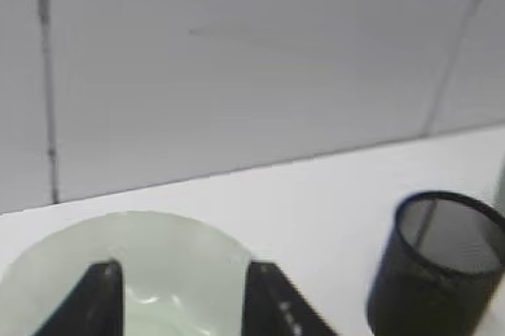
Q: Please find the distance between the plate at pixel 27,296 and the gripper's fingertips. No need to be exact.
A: Close to 36 centimetres.
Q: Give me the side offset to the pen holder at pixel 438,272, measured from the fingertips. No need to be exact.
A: It comes to 17 centimetres right.
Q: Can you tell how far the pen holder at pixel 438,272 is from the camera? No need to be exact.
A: 42 centimetres.
